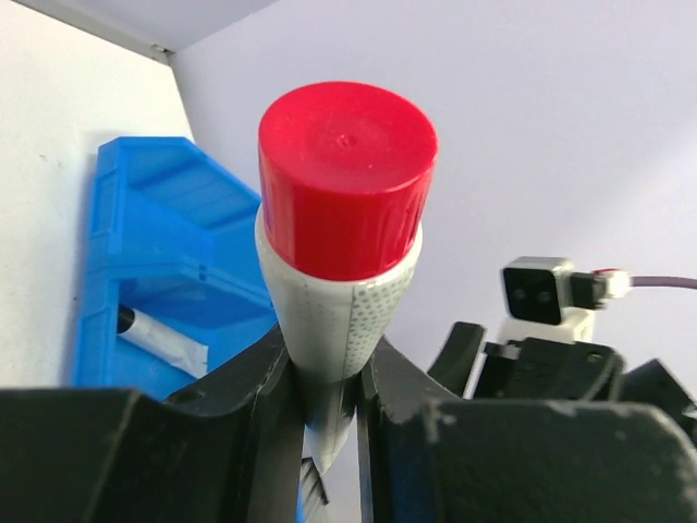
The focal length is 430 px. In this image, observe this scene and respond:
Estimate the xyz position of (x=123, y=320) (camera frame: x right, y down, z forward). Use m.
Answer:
(-0.226, 0.055, 0.431)

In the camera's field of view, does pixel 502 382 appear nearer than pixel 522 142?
Yes

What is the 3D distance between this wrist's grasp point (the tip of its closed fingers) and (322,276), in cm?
8.3

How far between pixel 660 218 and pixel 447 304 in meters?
0.312

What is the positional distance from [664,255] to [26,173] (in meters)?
0.770

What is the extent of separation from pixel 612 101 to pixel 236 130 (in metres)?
0.559

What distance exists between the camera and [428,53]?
0.615 m

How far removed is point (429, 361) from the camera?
687 mm

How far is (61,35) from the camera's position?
0.486 m

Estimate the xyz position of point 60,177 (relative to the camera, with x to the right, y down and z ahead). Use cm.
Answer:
(-29.6, -9.2, 43.8)

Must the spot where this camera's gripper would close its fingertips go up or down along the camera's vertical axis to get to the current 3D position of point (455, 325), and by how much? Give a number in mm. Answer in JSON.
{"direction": "down", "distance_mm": 25}

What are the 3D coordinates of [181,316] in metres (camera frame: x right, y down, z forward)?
(-0.202, 0.062, 0.524)

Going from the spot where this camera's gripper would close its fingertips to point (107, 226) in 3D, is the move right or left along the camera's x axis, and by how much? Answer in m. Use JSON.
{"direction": "left", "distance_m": 0.233}

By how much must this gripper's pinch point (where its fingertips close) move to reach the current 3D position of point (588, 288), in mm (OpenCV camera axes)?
(160, -3, 123)

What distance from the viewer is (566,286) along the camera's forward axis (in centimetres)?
27.9

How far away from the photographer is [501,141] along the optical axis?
0.610 m

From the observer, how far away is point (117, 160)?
44.6cm

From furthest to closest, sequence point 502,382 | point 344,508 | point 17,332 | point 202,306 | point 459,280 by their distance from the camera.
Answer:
point 344,508
point 459,280
point 202,306
point 17,332
point 502,382

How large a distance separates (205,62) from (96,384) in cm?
55.5

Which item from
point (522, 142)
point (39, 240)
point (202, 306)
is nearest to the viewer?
point (39, 240)

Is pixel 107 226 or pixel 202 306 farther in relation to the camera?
pixel 202 306

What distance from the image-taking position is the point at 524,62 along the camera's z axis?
58.7 cm

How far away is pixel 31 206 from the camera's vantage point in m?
0.401

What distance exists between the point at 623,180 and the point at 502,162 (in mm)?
162

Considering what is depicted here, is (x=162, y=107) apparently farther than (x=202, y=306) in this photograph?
Yes

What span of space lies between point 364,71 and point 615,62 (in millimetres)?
342

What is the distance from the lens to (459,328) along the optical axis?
0.994 ft
